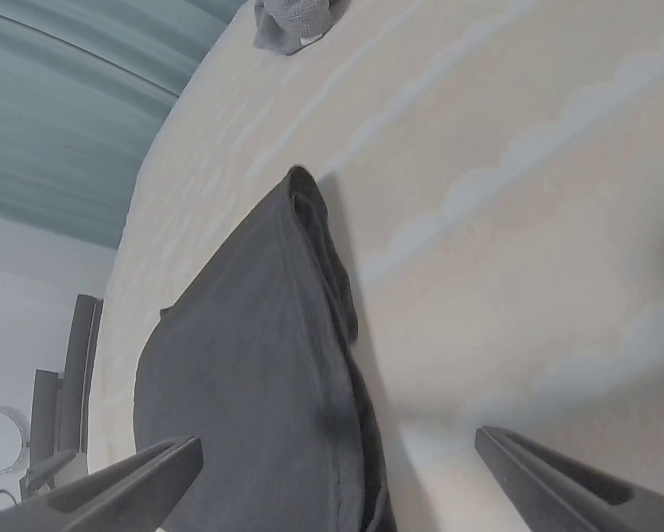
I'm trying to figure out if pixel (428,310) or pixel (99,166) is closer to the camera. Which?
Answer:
pixel (428,310)
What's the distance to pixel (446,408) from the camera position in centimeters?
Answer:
around 9.4 centimeters
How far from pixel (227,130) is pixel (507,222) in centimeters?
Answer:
around 36.0 centimeters
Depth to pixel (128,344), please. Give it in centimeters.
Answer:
around 47.1 centimeters
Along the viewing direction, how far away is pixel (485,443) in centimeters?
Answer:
around 7.7 centimeters
